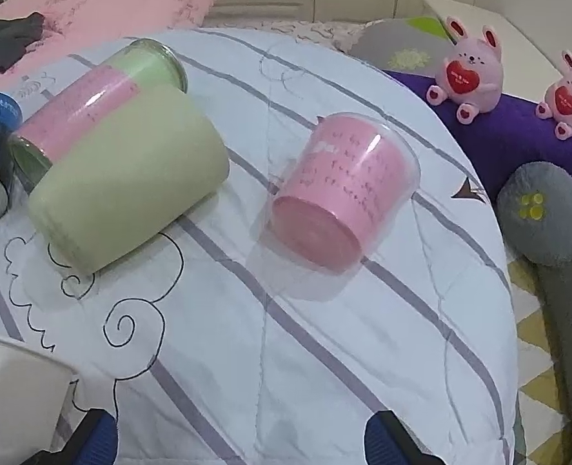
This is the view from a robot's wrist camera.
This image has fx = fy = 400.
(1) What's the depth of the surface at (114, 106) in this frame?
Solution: 0.245m
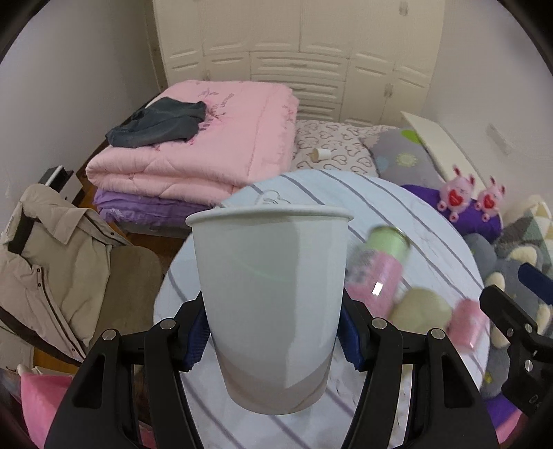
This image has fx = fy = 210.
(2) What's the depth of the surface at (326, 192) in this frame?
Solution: 0.360m
